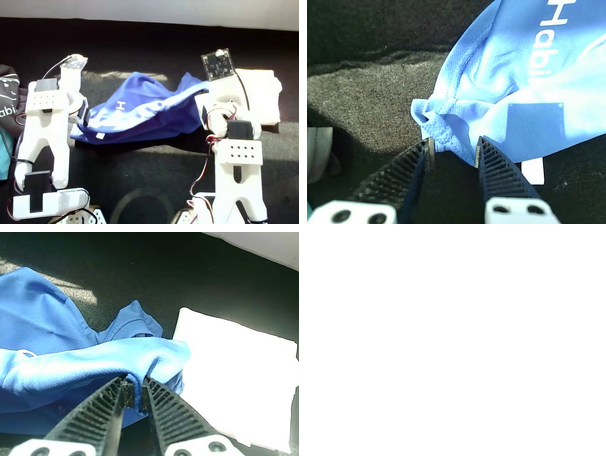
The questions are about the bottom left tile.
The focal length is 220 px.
1. camera distance: the spot at pixel (105, 419) less than the folded white shirt near (235, 369)?
Yep
2. Length of the straight line joining the folded white shirt near (235, 369) and the spot at pixel (7, 327)?
Approximately 273mm
3. From the camera, how far is the spot at pixel (211, 287)?
Approximately 343mm
